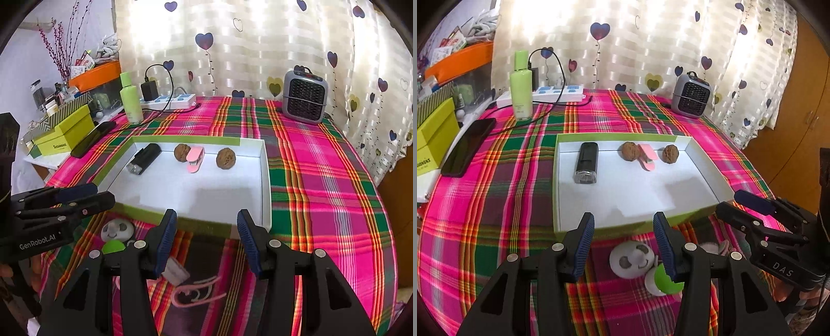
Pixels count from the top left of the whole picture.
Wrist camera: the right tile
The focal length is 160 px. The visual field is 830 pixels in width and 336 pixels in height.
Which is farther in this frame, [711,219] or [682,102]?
[682,102]

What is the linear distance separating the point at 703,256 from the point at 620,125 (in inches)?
11.61

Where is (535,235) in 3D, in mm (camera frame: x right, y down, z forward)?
(-94, 64, 142)

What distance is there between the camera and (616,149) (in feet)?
0.836

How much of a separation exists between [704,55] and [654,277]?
0.774m

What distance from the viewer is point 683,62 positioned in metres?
0.473

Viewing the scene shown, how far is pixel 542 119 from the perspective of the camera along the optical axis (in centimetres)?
29.3

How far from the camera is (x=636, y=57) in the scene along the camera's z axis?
0.444 m

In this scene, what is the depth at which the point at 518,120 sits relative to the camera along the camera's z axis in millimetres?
277

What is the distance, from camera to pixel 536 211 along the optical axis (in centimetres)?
16.1

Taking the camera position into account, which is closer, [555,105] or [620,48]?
[555,105]

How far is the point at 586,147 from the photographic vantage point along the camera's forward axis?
0.220 meters

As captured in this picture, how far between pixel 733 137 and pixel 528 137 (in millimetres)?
1048

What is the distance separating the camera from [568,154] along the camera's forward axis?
232mm

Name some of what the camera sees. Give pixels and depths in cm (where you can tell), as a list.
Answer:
- pink clip (648, 158): 22.6 cm
- small grey heater (691, 96): 39.6 cm
- green box (432, 140)
- charger (535, 78): 31.3 cm
- white panda toy (631, 259): 13.0 cm
- dark phone (468, 147)

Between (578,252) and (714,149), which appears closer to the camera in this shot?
(578,252)

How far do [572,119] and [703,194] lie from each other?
0.929 feet

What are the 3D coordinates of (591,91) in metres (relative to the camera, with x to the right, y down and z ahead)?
(-0.100, -0.265, 0.446)
